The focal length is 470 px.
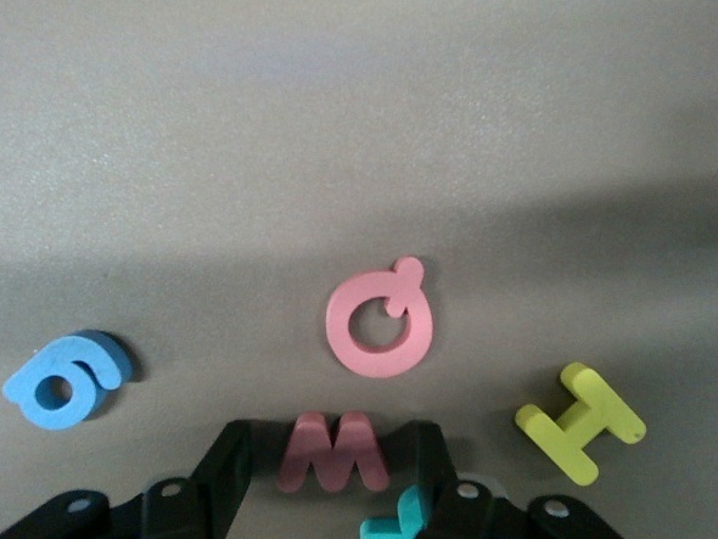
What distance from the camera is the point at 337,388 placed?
15.2 cm

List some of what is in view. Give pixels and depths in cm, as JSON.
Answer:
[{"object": "teal letter", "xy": [397, 534], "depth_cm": 15.1}]

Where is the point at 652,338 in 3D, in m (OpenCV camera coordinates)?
(0.097, 0.023, 0.153)

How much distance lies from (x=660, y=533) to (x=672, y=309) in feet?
0.267

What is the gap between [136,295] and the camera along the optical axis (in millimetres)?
146

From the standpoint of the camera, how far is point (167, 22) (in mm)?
137

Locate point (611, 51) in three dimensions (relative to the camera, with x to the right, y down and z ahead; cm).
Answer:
(7.6, -6.6, 14.2)

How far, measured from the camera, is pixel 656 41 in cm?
14.2

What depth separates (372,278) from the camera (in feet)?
0.457

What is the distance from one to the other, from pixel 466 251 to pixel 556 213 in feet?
0.100

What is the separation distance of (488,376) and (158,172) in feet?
0.399

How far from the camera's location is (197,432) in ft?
0.500

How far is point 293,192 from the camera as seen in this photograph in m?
0.144

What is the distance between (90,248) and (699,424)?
208 mm

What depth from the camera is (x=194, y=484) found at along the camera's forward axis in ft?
0.391
